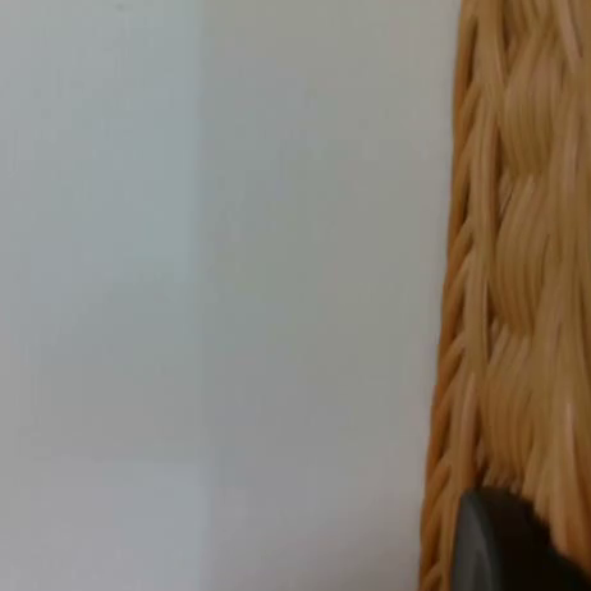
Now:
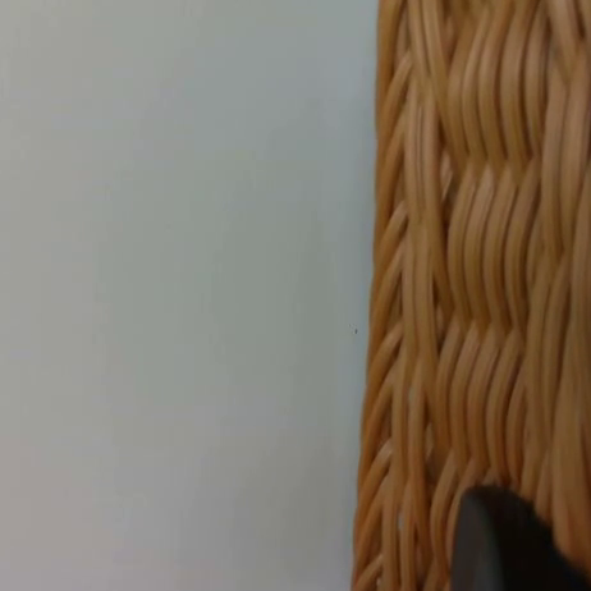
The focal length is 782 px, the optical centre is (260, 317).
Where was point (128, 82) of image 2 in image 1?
out of view
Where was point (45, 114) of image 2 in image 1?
out of view
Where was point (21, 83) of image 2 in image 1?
out of view
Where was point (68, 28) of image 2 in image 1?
out of view
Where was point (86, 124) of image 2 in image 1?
out of view
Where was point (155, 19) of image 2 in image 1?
out of view
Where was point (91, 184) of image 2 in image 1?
out of view
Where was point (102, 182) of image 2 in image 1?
out of view
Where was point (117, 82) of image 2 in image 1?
out of view
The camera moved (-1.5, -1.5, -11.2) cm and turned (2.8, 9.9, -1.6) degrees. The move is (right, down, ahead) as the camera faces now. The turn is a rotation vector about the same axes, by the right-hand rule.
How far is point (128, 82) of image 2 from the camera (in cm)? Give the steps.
Match in image 1: out of view, so can't triangulate
Depth by eye: about 22.7 cm
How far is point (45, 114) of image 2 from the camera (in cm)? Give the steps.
Match in image 1: out of view, so can't triangulate
Depth by eye: about 21.6 cm
